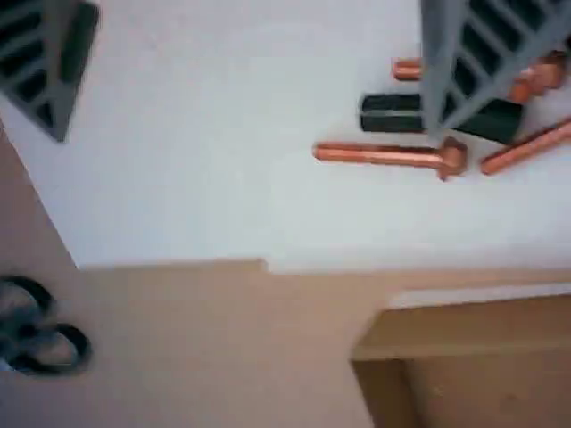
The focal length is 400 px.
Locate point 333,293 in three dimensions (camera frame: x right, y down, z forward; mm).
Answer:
(29, 48, 242)

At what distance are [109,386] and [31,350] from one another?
0.060 metres

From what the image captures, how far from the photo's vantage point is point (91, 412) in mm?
294

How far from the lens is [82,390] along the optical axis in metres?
0.294

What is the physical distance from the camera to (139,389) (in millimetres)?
299

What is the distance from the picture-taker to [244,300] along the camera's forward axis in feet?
0.865

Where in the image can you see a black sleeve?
[393, 115]

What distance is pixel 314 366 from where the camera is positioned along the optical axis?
264mm

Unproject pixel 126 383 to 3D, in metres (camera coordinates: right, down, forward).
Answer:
(-0.117, 0.125, 0.299)

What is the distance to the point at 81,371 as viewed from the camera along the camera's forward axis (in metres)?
0.296

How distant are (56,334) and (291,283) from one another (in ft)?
0.593

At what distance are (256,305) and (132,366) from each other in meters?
0.114

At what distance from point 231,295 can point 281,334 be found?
0.042m

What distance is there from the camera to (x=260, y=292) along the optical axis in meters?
0.258

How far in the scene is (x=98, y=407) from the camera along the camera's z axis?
29.5 centimetres
